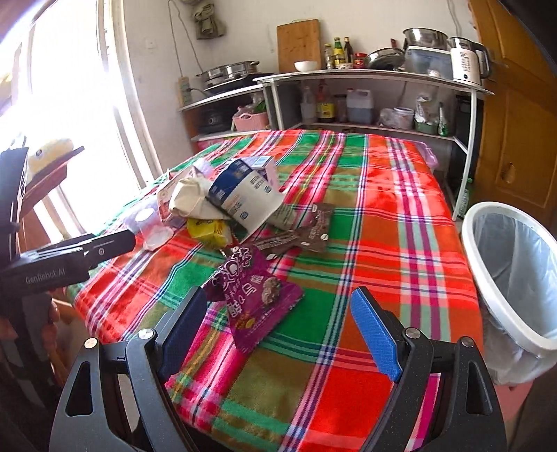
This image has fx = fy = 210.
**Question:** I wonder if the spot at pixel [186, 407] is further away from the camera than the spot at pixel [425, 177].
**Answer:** no

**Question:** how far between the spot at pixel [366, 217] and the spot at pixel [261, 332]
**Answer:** 16.4 centimeters

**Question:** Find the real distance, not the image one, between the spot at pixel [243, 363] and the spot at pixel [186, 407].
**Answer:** 5.3 centimeters

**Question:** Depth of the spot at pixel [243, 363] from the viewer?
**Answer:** 12.2 centimeters

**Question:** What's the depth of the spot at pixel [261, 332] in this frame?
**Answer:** 13.0 centimeters

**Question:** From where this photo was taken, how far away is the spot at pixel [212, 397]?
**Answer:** 10.2 centimeters

